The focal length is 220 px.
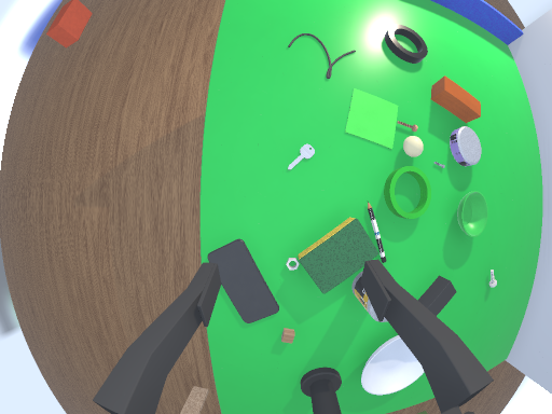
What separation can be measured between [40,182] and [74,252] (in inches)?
36.73

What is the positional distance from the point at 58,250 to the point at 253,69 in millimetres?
2263

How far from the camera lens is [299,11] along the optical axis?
0.361 m

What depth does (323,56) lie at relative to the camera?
0.362 meters

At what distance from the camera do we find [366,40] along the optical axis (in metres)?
0.358

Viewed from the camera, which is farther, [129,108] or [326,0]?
[129,108]

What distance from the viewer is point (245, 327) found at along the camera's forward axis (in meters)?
0.375

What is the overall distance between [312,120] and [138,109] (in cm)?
145.7

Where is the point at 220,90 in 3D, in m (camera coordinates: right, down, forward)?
(-0.106, -0.223, 0.369)

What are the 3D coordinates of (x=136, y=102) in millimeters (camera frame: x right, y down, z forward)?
(-1007, -751, 1235)

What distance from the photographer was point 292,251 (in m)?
0.370

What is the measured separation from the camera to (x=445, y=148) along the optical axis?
357 mm

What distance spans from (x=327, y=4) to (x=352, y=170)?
0.424m

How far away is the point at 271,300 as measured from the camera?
1.195 ft

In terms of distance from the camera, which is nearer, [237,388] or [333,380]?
[333,380]

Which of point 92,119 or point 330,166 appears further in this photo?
point 92,119

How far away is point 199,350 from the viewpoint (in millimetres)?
1250
